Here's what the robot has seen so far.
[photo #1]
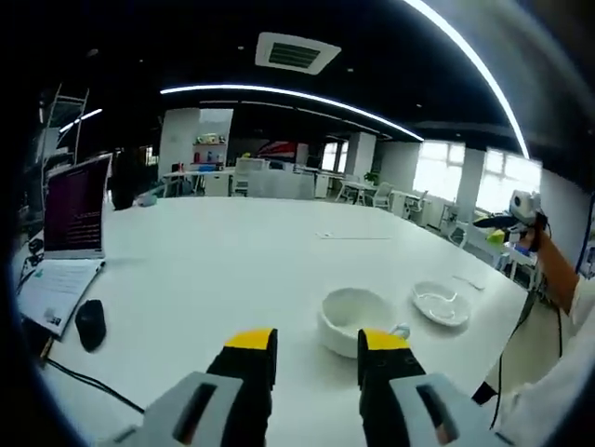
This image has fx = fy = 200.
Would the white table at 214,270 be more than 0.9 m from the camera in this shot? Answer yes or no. No.
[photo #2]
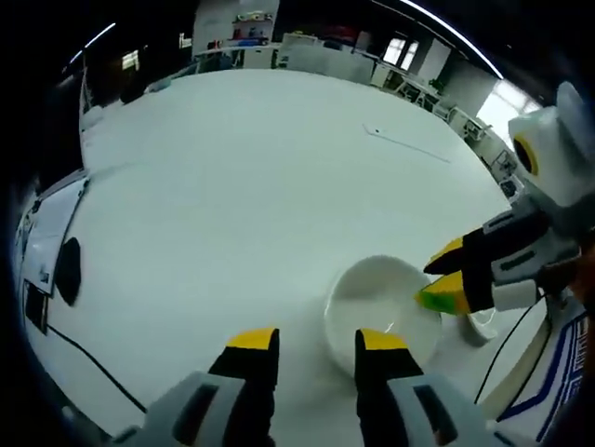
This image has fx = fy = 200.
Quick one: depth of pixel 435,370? 0.16 m.
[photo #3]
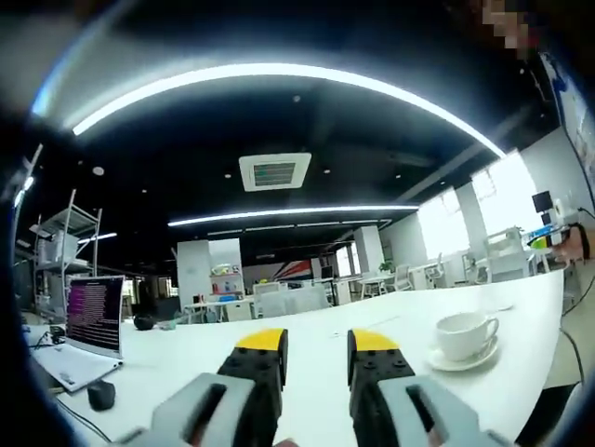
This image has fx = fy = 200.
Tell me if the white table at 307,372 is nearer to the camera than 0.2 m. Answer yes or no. No.
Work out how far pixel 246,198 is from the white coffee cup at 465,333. 3.83 m.
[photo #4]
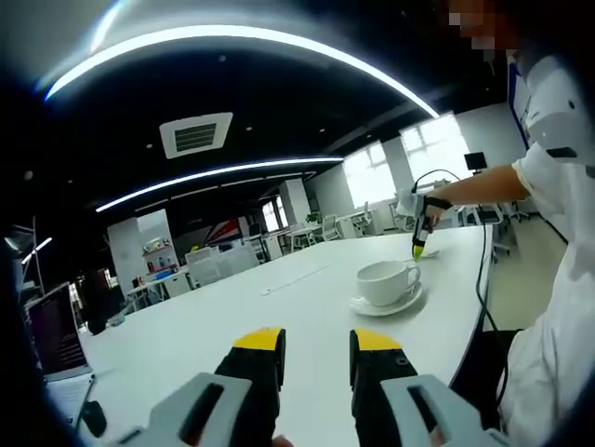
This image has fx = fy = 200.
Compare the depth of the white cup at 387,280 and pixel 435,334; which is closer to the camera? Pixel 435,334.
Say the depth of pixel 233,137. 2.92 m.
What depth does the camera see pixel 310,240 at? 4.42 m.
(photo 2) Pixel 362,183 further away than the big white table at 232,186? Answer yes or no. Yes.
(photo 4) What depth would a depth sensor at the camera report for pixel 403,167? 4.28 m.
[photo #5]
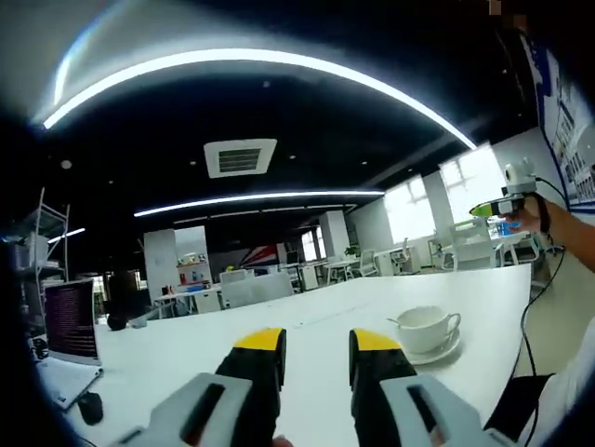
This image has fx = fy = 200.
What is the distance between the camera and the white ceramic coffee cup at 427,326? 0.25 m.
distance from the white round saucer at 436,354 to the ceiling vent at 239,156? 2.80 m.
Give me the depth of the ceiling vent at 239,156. 2.40 m.
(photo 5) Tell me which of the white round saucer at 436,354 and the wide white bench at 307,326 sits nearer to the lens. The white round saucer.
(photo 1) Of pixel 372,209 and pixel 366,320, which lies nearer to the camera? Pixel 366,320.
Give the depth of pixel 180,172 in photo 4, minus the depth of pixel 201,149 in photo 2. 2.94 m.
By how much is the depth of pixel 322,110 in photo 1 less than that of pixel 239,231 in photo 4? 1.20 m.
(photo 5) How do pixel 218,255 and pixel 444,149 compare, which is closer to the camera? Pixel 444,149.
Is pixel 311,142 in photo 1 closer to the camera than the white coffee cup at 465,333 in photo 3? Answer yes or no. No.
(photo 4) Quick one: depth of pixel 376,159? 4.82 m.
